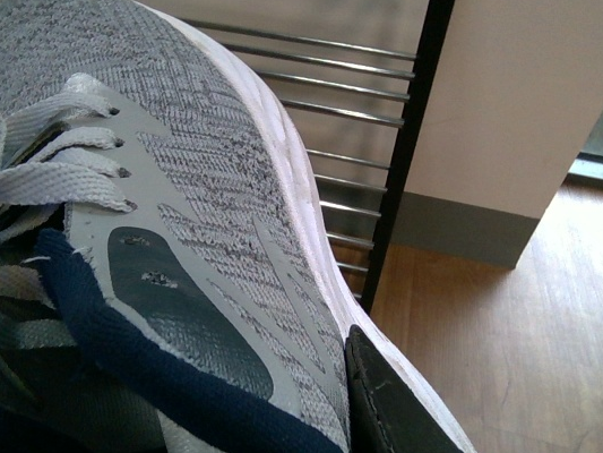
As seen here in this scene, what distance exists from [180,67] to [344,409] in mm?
108

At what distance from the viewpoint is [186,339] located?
0.201 feet

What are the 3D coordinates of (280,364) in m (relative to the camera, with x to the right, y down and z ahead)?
(-0.003, 0.021, 0.069)

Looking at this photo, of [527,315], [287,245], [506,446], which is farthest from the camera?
[527,315]

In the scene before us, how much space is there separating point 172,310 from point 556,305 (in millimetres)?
842

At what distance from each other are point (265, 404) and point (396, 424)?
0.021 m

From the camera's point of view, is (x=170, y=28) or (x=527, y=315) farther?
(x=527, y=315)

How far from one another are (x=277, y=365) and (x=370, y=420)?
0.66 inches

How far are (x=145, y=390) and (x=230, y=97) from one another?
0.093 metres

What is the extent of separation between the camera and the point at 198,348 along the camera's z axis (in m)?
0.061

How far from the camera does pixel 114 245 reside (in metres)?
0.072

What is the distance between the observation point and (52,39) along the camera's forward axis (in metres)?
0.143

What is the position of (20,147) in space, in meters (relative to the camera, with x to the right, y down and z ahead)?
(-0.063, -0.018, 0.101)

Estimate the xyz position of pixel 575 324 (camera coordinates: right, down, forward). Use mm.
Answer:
(455, 163, 738)

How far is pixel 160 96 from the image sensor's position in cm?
12.1

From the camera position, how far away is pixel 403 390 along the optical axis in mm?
74

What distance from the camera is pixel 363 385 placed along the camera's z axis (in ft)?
0.244

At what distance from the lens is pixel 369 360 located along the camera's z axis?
8.1cm

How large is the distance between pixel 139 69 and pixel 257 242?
70 millimetres

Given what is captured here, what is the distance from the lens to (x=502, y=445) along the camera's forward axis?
23.49 inches

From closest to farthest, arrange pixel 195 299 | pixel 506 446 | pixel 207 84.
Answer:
1. pixel 195 299
2. pixel 207 84
3. pixel 506 446

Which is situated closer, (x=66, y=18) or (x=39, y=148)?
(x=39, y=148)
